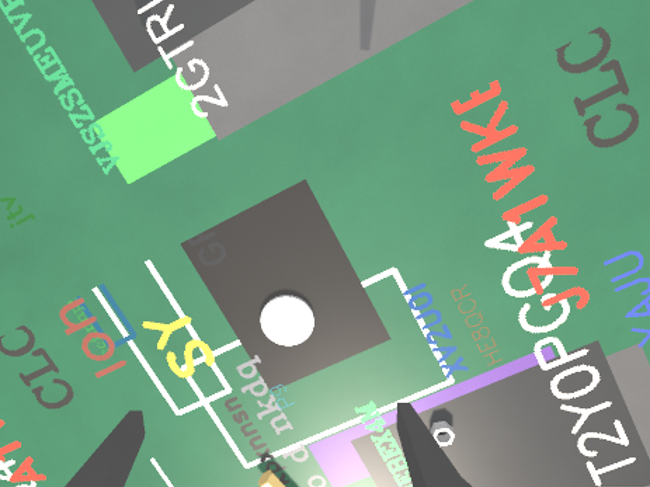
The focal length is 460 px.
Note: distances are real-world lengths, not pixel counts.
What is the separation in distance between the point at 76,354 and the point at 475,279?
19.1 centimetres

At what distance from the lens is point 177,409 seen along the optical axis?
0.760 feet

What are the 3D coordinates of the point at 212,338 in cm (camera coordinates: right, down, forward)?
(-5.3, 4.4, 21.9)

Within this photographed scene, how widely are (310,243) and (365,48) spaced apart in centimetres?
8.4

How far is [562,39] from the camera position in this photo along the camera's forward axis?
0.579 ft

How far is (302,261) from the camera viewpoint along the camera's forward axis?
0.207m

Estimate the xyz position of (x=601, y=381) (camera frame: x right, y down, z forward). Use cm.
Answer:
(12.7, 6.3, 22.1)

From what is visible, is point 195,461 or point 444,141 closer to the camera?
point 444,141

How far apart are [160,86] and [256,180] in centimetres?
5.5

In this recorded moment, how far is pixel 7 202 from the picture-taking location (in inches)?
7.91

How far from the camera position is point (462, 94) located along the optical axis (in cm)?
18.3

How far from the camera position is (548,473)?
0.237 meters

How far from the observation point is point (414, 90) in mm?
183

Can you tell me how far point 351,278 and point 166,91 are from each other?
112 millimetres

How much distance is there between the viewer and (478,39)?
177 millimetres
